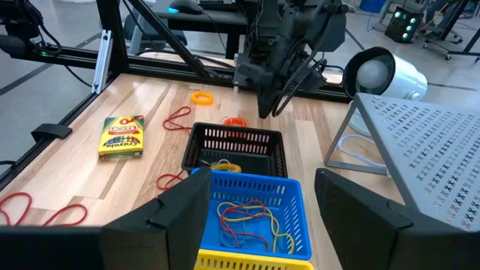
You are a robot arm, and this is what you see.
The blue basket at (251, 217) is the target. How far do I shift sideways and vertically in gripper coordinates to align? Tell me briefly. Go 6 mm right and 178 mm down.
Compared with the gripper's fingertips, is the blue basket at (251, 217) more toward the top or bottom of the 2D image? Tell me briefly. The blue basket at (251, 217) is closer to the bottom edge than the gripper's fingertips.
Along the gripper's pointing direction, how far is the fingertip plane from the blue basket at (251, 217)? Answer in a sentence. Measured along the approach axis, the fingertips are short of the blue basket at (251, 217) by 189 mm.
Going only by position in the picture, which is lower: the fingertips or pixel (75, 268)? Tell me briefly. In the picture, pixel (75, 268) appears lower than the fingertips.
